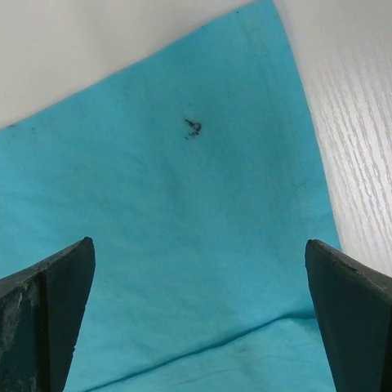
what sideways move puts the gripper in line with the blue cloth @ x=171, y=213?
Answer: 1.9 cm to the left
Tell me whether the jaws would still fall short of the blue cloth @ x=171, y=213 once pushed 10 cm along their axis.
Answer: nope
